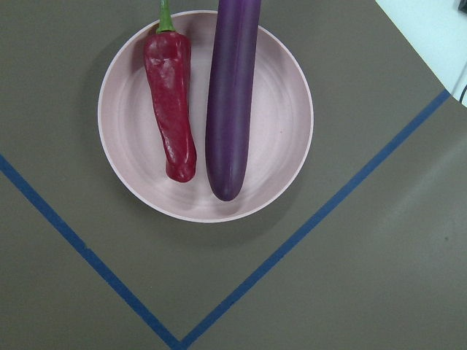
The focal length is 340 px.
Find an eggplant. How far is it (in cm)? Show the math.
Pixel: (232, 65)
Edge pixels: (208, 97), (251, 101)
Span in pixels = √((251 − 208)² + (101 − 97)²) = 43 px
Physical span ≈ 3.9 cm
Distance = focal length × physical span ÷ span in pixels = 340 × 3.9 ÷ 43 = 30.8 cm
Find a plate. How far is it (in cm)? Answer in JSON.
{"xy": [281, 127], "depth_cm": 34.1}
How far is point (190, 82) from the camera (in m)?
0.329
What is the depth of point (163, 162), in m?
0.322
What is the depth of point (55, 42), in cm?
32.2
